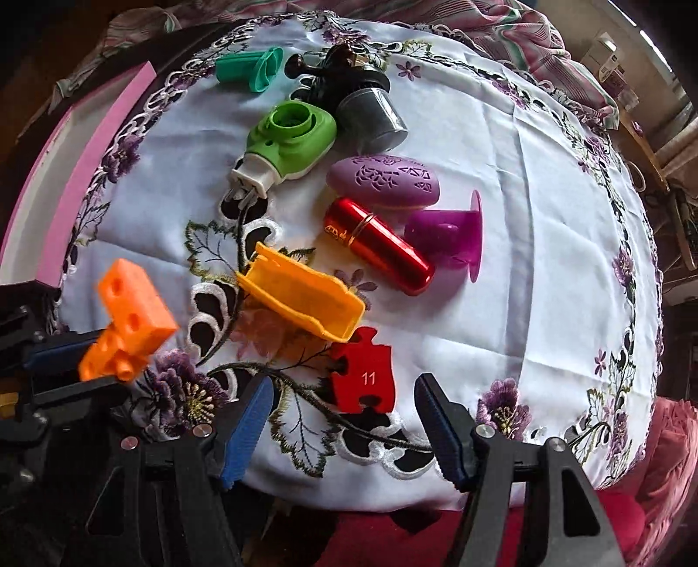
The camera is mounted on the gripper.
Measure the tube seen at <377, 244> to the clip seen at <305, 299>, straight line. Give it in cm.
Just about 4.9 centimetres.
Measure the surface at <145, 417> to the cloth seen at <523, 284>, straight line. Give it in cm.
Just about 29.2 centimetres.
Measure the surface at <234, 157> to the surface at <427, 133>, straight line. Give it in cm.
Just about 16.2 centimetres.
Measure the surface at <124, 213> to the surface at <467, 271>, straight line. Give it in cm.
Just about 26.3 centimetres.
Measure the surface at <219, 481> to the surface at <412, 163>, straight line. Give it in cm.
Just about 19.4 centimetres.
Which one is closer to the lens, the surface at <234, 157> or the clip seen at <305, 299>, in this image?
The clip seen at <305, 299> is closer.
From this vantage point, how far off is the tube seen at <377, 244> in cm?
14.3 centimetres.
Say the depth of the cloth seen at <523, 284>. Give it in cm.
Roughly 16.9 centimetres from the viewpoint.
